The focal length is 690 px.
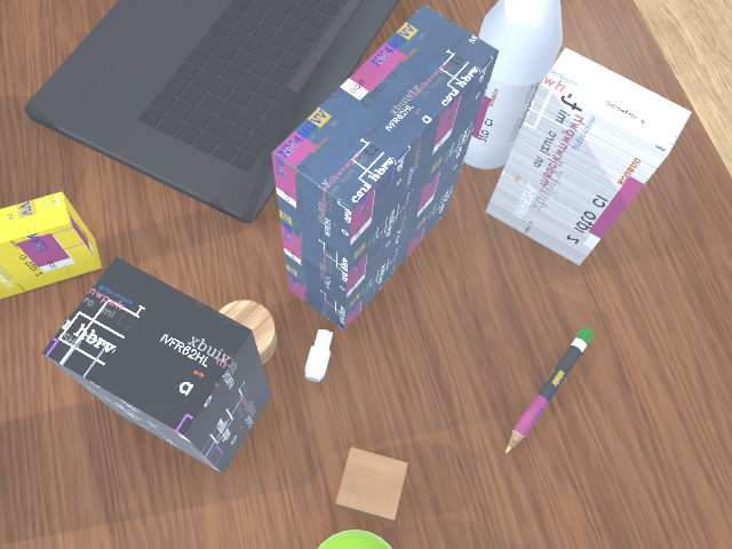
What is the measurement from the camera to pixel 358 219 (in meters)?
0.393

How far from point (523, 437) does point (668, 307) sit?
0.571 feet

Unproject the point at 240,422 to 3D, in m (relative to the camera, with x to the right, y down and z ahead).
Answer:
(-0.086, 0.102, 0.477)

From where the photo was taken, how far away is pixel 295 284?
54.3cm

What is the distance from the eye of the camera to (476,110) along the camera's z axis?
466 mm

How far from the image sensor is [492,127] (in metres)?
0.567

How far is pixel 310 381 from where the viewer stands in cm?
53.7

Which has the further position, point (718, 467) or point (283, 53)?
point (283, 53)

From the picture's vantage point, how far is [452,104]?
16.09 inches

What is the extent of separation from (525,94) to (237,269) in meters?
0.267

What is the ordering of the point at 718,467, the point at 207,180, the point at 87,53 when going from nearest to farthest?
the point at 718,467 < the point at 207,180 < the point at 87,53

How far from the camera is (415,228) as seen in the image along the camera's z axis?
538 millimetres

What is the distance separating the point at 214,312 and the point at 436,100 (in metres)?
0.177

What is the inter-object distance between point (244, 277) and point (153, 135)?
0.508 ft

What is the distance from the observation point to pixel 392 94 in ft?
1.323

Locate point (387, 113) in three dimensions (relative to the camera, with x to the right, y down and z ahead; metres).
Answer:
(0.012, -0.092, 0.398)

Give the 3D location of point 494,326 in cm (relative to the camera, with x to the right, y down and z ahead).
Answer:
(10.4, 4.2, 56.3)

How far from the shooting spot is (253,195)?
0.530 m

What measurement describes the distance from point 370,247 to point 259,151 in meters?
0.197

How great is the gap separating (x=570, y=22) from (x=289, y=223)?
0.420 m

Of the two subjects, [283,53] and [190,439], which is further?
[283,53]

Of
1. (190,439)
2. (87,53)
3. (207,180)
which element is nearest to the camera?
(190,439)

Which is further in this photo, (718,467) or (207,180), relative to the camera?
(207,180)
